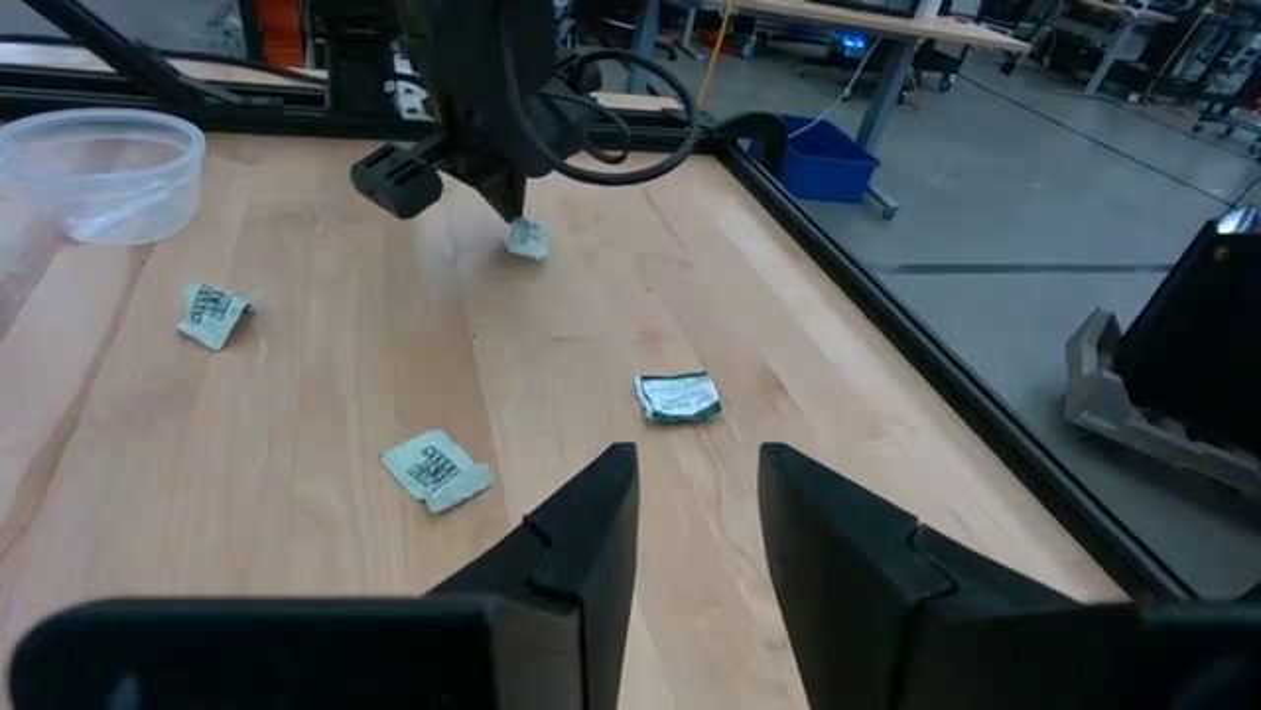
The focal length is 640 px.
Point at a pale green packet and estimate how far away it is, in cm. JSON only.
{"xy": [430, 466], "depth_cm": 30.7}
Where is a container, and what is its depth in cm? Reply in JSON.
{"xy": [103, 144], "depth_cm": 42.7}
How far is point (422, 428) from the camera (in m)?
0.327
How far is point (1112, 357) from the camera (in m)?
1.760
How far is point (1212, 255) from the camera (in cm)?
150.2
